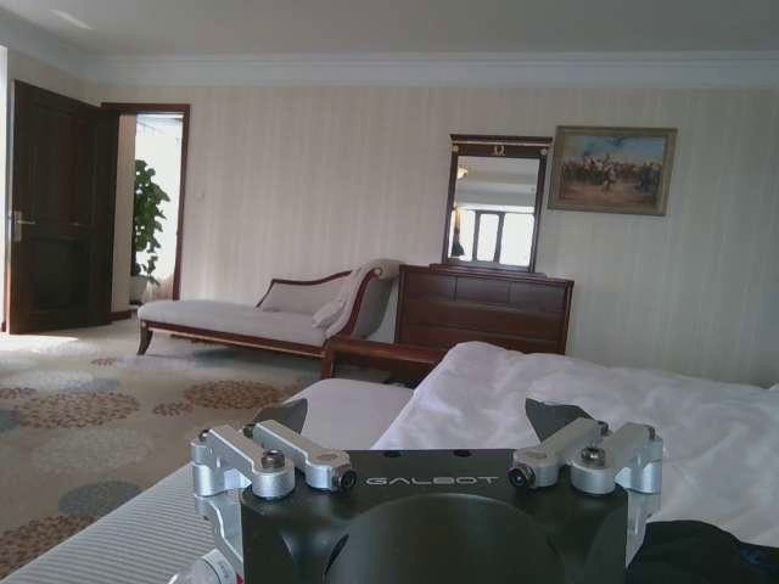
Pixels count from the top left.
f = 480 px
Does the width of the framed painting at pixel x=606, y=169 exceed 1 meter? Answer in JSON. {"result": false}
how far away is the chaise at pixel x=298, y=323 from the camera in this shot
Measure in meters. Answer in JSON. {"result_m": 3.31}
